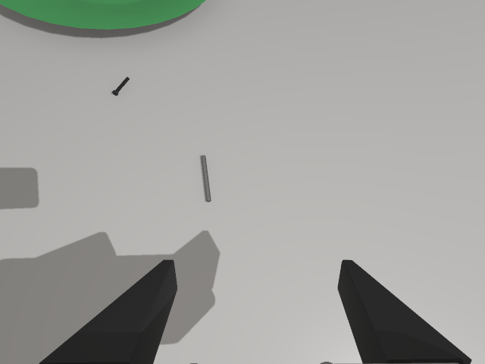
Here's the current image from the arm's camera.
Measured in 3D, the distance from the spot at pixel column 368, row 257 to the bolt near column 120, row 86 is 25.5 centimeters.
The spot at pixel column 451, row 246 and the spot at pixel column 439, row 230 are 1.6 centimeters apart.
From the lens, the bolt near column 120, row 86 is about 26.3 centimeters away.
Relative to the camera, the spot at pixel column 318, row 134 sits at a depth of 26.8 centimeters.
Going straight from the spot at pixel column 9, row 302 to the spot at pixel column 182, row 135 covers 16.0 centimeters.
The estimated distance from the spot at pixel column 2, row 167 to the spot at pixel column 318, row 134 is 25.4 centimeters.
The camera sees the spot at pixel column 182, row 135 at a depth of 25.2 centimeters.
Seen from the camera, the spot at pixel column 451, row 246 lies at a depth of 23.4 centimeters.
